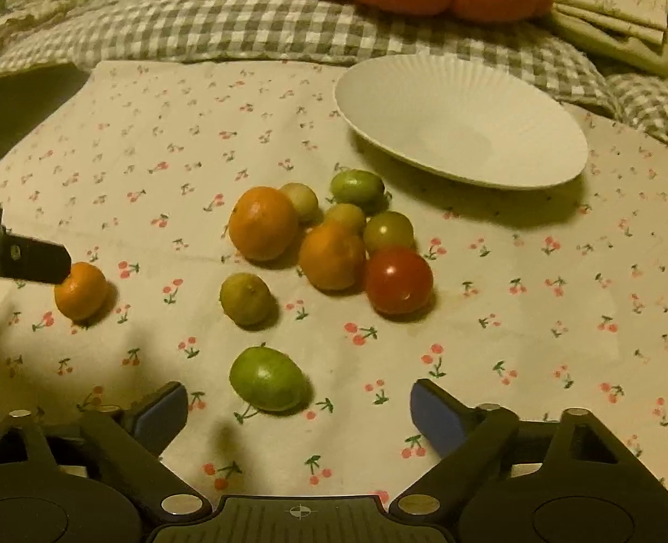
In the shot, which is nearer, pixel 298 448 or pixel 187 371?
pixel 298 448

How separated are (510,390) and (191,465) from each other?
16.1 centimetres

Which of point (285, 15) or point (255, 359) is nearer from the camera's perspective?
point (255, 359)

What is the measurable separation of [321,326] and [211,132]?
224 millimetres

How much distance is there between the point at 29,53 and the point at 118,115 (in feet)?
1.283

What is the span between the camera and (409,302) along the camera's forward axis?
0.670ft

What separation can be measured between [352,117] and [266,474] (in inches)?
9.67

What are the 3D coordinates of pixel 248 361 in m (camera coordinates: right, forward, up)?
(-0.038, 0.176, -0.041)

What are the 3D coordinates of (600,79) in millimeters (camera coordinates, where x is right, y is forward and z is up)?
(348, 396, 249)

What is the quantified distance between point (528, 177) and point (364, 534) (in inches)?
10.66

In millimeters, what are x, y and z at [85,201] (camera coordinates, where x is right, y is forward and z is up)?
(-200, 281, 59)

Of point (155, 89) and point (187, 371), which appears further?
point (155, 89)

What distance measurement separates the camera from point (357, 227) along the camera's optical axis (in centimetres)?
23.8

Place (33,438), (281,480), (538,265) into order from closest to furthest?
(33,438)
(281,480)
(538,265)

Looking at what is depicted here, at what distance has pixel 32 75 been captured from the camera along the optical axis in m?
0.495

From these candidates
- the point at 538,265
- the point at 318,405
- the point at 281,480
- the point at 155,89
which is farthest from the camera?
the point at 155,89

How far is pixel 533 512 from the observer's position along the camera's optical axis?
5.1 centimetres

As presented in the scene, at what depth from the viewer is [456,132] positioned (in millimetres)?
335

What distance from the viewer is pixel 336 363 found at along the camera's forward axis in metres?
0.199

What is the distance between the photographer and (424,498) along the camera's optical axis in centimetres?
5.9

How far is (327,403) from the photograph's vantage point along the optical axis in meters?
0.185

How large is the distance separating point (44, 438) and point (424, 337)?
0.181m

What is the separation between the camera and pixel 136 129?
34.8cm
